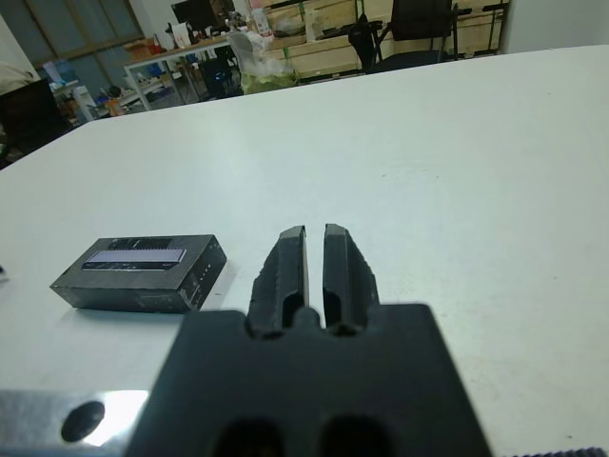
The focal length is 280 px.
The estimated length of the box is 0.124 m.
